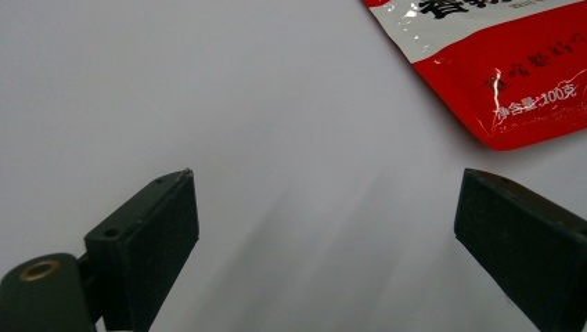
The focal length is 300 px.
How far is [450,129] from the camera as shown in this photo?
0.476 feet

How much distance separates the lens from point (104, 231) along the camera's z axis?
0.207 ft

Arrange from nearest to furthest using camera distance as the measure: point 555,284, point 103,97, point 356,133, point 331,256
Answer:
1. point 555,284
2. point 331,256
3. point 356,133
4. point 103,97

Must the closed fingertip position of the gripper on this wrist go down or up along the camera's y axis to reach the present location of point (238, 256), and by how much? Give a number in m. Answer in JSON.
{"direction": "down", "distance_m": 0.031}

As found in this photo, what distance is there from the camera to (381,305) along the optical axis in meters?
0.11

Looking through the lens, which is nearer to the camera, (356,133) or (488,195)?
(488,195)

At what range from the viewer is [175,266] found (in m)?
0.08

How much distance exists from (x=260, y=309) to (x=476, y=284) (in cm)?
8.2

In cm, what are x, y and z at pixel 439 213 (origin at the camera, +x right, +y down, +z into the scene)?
(6.1, 2.0, 12.6)

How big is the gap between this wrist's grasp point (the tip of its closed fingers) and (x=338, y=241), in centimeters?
2.8

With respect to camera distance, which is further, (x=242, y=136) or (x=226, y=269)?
(x=242, y=136)

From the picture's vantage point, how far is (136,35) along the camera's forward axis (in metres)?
0.21

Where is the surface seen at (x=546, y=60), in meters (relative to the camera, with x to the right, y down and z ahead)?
(0.117, -0.049, 0.138)

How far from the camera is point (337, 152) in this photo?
146mm

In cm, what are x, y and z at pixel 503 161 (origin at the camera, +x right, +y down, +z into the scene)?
(9.4, -0.2, 13.4)

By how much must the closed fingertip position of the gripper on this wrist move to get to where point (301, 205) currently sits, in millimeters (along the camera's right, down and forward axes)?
(-6, 10, 21)

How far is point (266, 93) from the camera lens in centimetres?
17.0

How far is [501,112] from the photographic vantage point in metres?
0.13

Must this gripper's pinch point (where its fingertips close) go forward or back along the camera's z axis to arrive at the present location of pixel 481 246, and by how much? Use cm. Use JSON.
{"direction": "back", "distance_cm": 2.8}

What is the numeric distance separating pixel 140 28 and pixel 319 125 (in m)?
0.16

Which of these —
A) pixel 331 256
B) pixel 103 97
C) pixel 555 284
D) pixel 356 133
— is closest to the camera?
pixel 555 284

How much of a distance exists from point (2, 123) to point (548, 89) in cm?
29.6

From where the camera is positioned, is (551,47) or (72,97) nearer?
(551,47)

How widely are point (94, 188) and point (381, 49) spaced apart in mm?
175

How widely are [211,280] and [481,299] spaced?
10.3 centimetres

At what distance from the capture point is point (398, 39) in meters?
0.17

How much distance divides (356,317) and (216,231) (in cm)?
6.7
